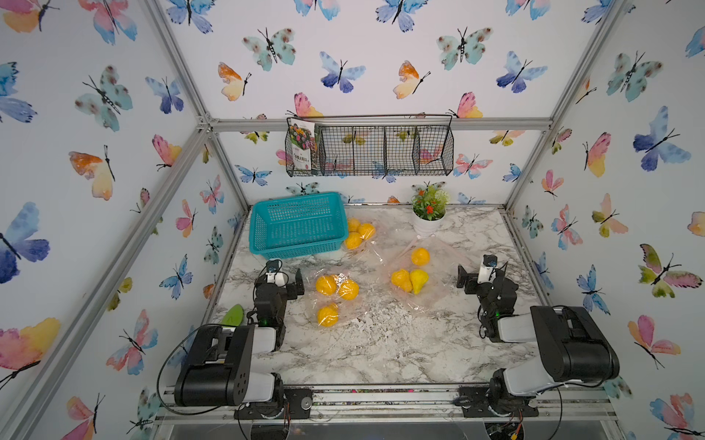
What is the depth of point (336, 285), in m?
0.91
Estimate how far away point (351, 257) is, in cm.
105.5
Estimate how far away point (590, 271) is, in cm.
81.9
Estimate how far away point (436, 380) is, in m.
0.80
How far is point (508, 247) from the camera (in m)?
1.09
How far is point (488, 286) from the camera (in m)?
0.81
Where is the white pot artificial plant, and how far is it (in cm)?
(429, 208), 101.4 cm
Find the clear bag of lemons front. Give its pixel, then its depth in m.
(333, 295), 0.904 m
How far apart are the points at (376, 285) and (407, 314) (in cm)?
14.3
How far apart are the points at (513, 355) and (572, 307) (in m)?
0.40
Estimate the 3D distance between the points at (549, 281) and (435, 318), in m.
0.46
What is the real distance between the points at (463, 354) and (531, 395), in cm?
24.0
